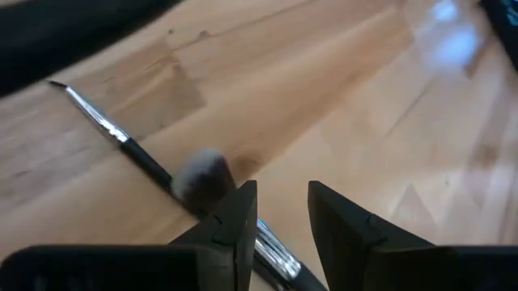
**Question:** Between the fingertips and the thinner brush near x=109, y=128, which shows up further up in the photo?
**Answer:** The thinner brush near x=109, y=128.

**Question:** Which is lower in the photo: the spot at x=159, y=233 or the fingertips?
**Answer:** The spot at x=159, y=233.

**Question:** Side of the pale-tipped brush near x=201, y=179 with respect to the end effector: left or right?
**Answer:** Left.

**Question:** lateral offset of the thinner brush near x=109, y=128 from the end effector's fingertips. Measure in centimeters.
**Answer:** Left by 7.3cm.

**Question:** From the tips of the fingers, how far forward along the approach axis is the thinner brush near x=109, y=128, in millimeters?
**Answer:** 8mm.

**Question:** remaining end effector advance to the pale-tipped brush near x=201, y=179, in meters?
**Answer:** 0.013m.

